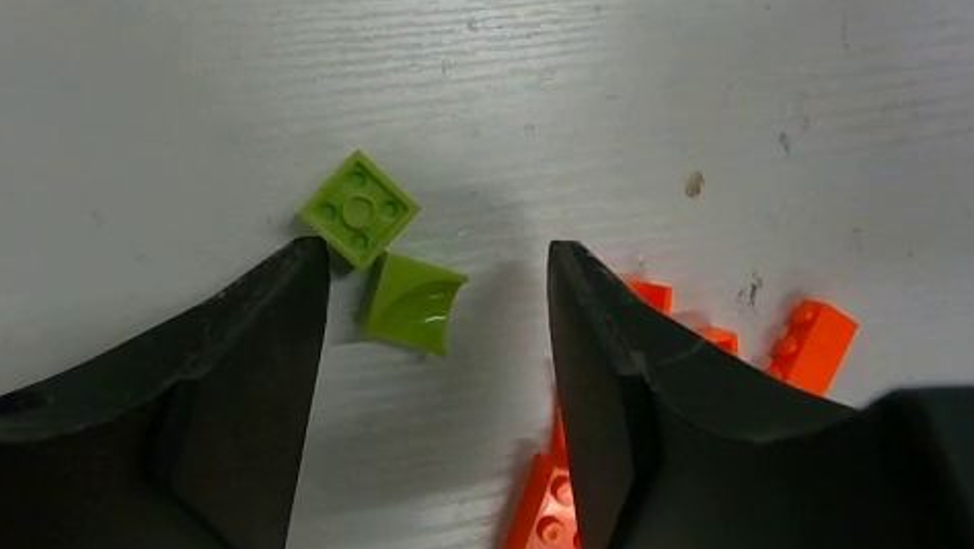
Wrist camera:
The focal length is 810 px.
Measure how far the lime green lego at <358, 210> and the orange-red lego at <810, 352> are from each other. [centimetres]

10.1 cm.

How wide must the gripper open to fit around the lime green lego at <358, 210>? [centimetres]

1.6 cm.

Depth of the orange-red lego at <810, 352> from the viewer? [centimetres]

17.1 cm.

